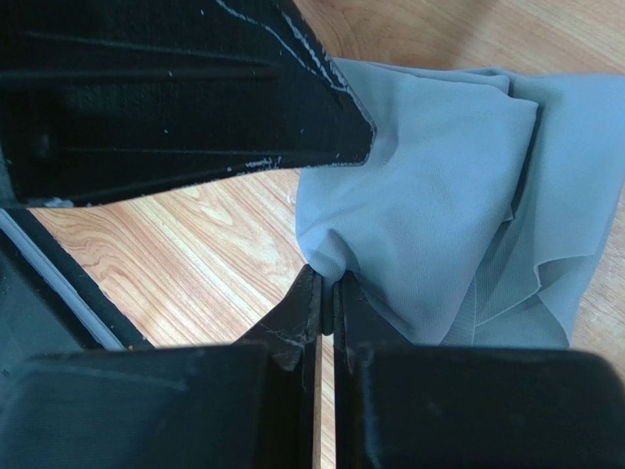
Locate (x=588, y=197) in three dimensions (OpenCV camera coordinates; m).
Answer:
(0.076, -0.010, 0.111)

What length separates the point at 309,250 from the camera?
131mm

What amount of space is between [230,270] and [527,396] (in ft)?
0.52

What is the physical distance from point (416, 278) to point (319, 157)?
47 millimetres

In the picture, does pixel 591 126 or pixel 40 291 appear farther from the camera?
pixel 40 291

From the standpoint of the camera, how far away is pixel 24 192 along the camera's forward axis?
0.07 meters

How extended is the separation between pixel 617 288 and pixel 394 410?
0.12 m

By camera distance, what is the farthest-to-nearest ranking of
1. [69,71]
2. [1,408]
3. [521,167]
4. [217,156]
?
[521,167] → [217,156] → [69,71] → [1,408]

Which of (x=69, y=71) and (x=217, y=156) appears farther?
(x=217, y=156)

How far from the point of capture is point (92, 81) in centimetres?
7.5

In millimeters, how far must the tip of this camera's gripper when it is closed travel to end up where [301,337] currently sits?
63

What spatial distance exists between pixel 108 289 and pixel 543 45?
21.5 centimetres

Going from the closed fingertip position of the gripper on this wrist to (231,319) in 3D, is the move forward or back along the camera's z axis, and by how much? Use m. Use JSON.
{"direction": "forward", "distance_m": 0.035}

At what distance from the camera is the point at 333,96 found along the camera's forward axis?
0.10 metres

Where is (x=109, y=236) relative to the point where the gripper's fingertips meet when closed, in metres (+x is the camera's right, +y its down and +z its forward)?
(-0.108, -0.016, 0.063)

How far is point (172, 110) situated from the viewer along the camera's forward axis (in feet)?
0.28

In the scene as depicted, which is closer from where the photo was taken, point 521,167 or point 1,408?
point 1,408

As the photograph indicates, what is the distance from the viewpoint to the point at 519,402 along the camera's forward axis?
0.102ft

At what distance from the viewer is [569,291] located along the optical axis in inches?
4.67

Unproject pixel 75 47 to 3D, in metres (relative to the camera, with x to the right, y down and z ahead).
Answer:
(-0.041, -0.032, 0.074)

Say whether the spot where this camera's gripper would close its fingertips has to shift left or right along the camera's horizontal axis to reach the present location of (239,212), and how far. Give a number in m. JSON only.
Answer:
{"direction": "left", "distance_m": 0.037}

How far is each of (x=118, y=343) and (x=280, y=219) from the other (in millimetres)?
130

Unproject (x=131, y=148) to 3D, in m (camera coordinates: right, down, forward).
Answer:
(-0.037, -0.018, 0.088)

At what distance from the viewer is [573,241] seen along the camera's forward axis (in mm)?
113

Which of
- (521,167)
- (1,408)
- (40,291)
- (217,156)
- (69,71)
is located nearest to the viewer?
(1,408)

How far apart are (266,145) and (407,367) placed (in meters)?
0.07

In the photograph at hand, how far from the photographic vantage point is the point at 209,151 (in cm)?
9.3
